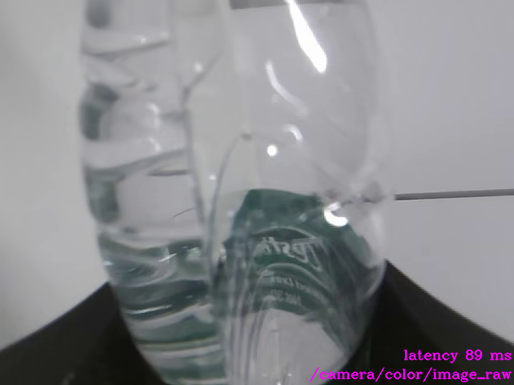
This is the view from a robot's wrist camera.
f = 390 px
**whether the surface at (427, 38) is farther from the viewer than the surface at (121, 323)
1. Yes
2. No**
1.

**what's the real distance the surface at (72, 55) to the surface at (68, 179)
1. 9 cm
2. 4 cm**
1.

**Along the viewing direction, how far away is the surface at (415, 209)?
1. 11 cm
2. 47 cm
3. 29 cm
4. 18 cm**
3.

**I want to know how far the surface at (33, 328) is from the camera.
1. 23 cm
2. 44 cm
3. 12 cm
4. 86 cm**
1.

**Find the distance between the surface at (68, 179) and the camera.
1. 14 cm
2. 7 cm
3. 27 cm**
3.

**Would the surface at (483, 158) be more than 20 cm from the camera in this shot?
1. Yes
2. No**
1.

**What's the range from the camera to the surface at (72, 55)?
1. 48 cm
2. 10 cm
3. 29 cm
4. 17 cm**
3.

